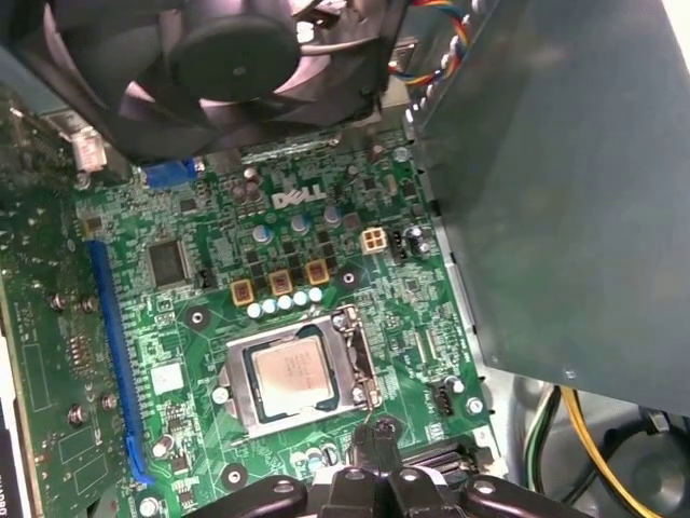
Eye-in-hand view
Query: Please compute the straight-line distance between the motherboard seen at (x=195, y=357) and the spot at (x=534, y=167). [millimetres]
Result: 165 mm
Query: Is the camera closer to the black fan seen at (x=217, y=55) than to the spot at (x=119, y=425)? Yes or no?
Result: Yes
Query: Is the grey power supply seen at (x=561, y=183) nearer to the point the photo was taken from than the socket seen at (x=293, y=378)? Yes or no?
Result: Yes
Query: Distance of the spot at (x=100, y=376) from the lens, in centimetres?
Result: 17.2 cm
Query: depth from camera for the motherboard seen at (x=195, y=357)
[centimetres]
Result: 20.1 cm
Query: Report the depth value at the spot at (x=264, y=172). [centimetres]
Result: 21.6 cm
